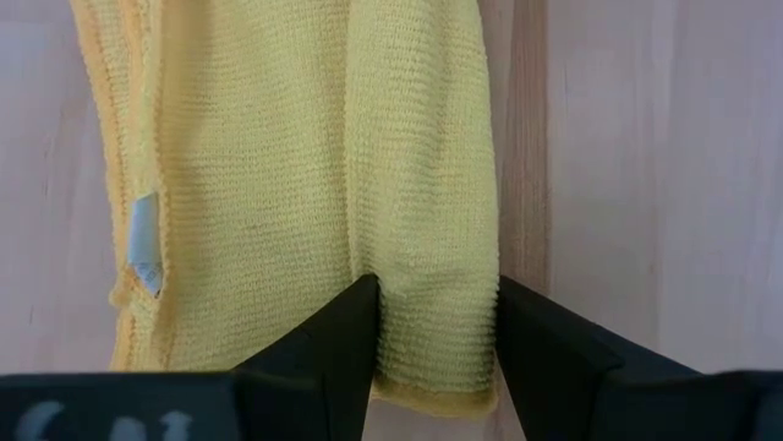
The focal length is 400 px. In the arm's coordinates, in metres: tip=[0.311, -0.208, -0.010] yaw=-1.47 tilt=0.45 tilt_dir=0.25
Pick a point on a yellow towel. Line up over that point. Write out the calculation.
Yellow towel: pixel (295, 110)
Where the gripper would land: (431, 293)
Error right in the image ≈ -0.037 m
Error up in the image ≈ 0.050 m
Image right, in the arm's axes = (cos(yaw), sin(yaw)) = (cos(-1.47), sin(-1.47)) = (0.101, -0.995)
Image up, in the arm's axes = (-sin(yaw), cos(yaw)) = (0.995, 0.101)
Move = error right × image right + error up × image up = -0.037 × (0.101, -0.995) + 0.050 × (0.995, 0.101) = (0.046, 0.042) m
New position = tip + move = (0.311, -0.208) + (0.046, 0.042) = (0.357, -0.166) m
Distance to move = √(0.046² + 0.042²) = 0.062 m
Lined up before moving (within 0.02 m)? 0.062 ≥ 0.02, so no
